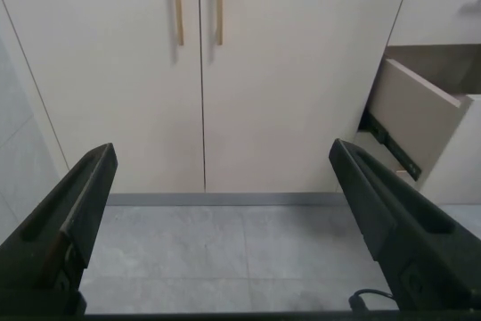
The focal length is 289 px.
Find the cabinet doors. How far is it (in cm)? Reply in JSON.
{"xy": [275, 98], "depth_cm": 70.9}
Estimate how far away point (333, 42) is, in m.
0.620
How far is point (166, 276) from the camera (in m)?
0.810
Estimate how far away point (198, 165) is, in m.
0.851
